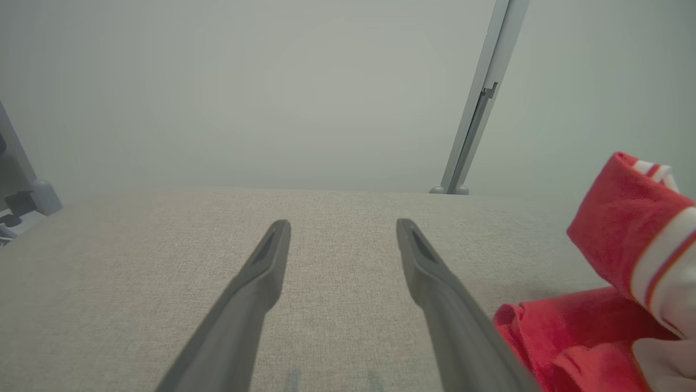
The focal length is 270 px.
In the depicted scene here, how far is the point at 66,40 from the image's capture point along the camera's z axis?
44.1 cm

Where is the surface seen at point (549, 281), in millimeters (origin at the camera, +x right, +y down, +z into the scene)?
(190, 70, 247)

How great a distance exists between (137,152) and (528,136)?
938 millimetres

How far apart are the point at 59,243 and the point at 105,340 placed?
158mm

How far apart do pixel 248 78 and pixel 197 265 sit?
0.434m

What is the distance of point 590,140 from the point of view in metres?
0.704

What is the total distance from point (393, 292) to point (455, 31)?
568 millimetres

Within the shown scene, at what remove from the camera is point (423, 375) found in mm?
168

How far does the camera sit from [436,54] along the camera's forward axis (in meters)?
0.554

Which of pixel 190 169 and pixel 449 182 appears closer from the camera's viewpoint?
pixel 190 169

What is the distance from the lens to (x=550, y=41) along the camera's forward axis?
567mm

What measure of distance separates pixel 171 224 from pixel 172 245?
4.3 centimetres

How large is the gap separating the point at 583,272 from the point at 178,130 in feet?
2.326

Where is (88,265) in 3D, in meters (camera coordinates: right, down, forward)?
(-0.231, 0.051, 0.224)

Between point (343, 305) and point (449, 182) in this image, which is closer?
point (343, 305)

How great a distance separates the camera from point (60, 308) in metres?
0.185

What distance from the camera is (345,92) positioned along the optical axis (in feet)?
1.865

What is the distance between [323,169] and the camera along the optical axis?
652 millimetres

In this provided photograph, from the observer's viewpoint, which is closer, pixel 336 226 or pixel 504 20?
pixel 336 226

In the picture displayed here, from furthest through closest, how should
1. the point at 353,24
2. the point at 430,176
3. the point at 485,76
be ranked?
the point at 430,176 → the point at 485,76 → the point at 353,24

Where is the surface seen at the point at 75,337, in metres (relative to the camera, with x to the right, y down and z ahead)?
(-0.185, 0.087, 0.168)

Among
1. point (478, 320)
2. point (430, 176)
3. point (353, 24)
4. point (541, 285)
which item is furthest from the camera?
point (430, 176)

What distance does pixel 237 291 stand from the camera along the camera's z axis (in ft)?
0.236
